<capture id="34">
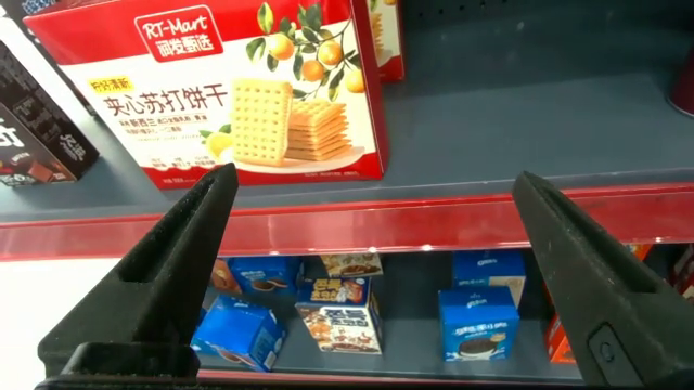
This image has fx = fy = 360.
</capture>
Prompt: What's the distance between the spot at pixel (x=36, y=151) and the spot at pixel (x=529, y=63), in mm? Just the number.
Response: 464

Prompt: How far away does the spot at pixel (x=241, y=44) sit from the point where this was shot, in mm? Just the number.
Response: 198

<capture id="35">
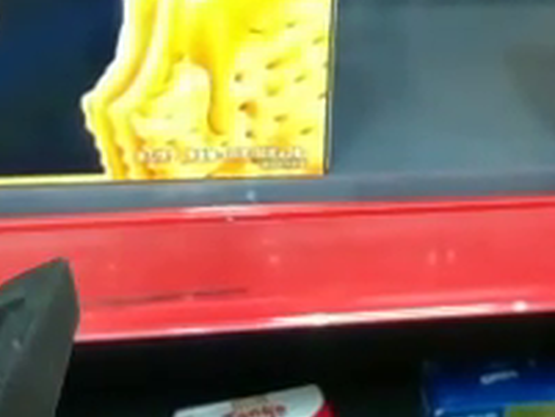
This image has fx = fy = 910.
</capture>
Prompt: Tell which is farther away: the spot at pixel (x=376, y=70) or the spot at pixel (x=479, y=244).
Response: spot at pixel (x=376, y=70)

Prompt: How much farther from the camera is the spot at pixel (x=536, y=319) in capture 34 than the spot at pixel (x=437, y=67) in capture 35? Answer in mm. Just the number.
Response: 202

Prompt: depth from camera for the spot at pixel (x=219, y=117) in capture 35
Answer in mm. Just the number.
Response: 286

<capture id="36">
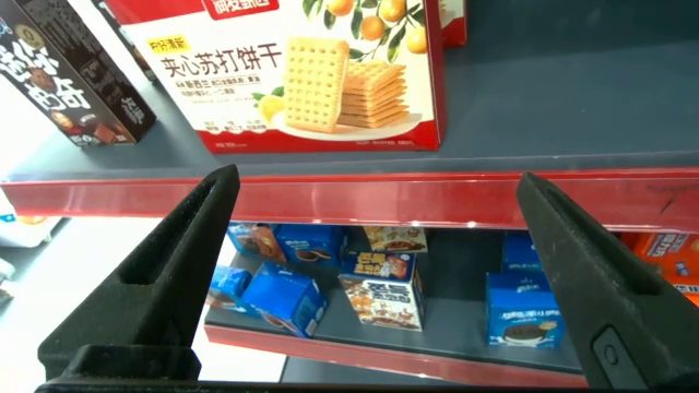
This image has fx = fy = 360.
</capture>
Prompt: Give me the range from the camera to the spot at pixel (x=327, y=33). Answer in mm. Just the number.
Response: 199

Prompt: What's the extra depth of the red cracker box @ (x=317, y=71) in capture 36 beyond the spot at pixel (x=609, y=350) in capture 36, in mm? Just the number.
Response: 141

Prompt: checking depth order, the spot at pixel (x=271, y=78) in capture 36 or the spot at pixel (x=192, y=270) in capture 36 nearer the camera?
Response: spot at pixel (x=192, y=270) in capture 36

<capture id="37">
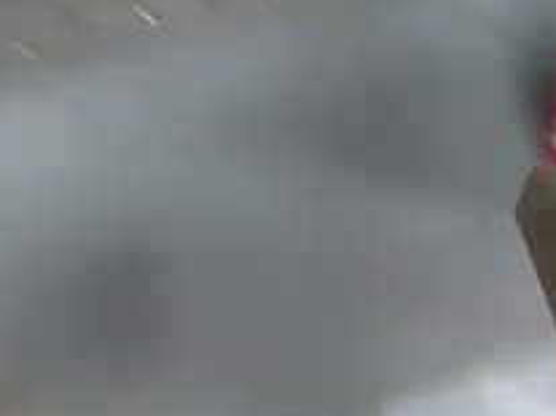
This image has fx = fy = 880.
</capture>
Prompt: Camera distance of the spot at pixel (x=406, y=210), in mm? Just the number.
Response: 307

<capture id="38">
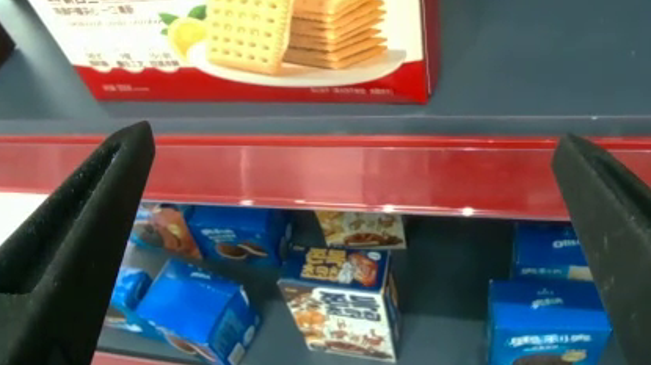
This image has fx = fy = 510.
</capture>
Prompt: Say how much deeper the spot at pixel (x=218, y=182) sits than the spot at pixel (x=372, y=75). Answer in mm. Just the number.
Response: 37

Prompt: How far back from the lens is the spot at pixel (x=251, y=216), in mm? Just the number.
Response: 630

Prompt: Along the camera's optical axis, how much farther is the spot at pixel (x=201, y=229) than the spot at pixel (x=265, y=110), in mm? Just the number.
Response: 393

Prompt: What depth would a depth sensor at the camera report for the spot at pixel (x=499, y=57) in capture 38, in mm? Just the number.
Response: 261

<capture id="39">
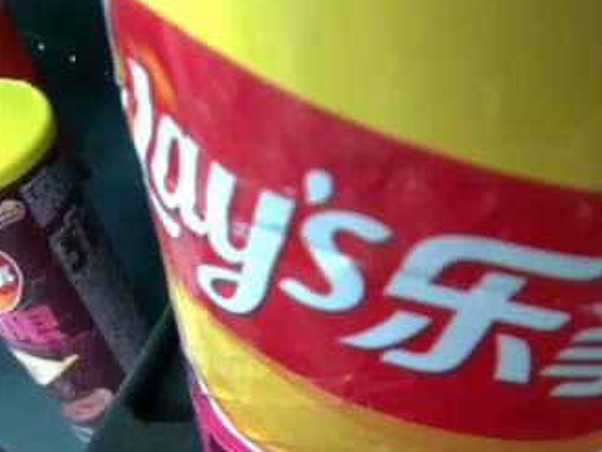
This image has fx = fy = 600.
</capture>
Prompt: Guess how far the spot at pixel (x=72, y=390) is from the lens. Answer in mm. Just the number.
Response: 317

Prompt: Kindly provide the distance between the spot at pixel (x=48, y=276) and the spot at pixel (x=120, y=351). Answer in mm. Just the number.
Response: 72

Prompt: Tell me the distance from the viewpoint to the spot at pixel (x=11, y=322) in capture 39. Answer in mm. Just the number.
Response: 277

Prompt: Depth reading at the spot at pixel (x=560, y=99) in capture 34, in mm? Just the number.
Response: 288

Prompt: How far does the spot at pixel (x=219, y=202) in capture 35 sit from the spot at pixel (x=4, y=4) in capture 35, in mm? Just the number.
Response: 84

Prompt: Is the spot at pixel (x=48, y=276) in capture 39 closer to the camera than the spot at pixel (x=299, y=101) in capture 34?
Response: No.

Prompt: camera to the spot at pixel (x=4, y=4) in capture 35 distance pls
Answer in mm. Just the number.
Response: 263

